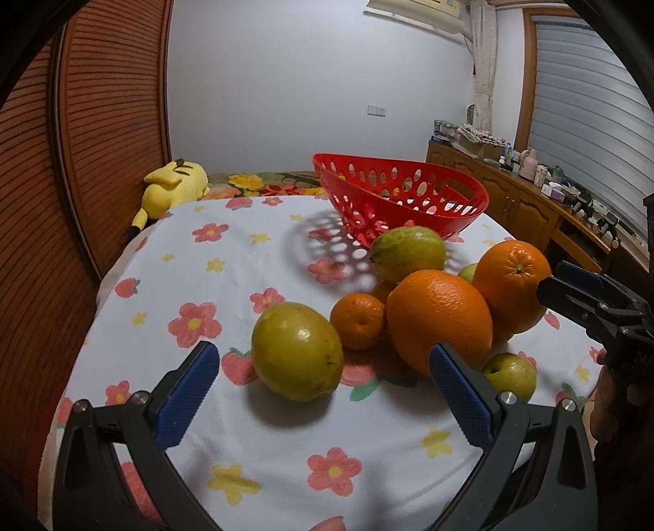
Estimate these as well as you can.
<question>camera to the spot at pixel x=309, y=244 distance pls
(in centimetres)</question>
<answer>32.0 centimetres</answer>
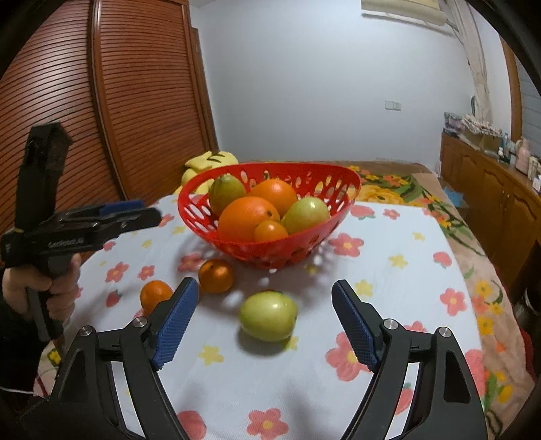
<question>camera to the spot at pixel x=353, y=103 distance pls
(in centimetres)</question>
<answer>160.7 centimetres</answer>
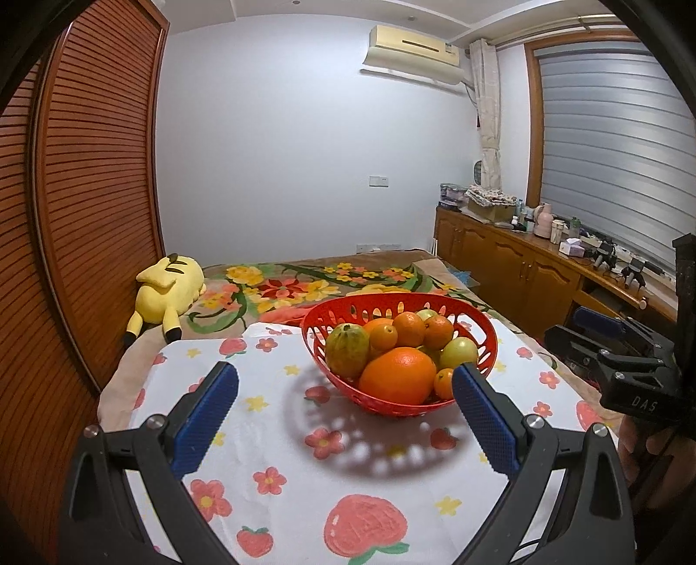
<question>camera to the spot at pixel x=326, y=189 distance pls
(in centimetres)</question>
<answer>201.6 centimetres</answer>
